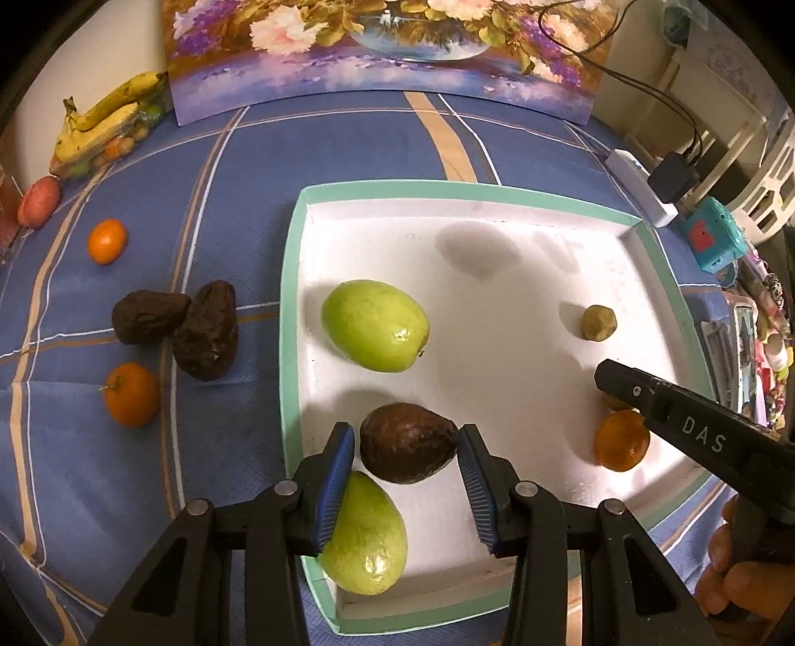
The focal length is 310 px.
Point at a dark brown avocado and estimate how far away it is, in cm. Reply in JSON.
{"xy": [407, 443], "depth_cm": 11.0}
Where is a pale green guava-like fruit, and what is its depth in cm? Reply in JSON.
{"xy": [367, 541], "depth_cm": 9.5}
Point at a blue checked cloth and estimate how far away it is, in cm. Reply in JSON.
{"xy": [238, 163], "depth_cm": 19.6}
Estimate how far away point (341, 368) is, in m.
0.15
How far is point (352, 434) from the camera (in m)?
0.12
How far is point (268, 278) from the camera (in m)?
0.17
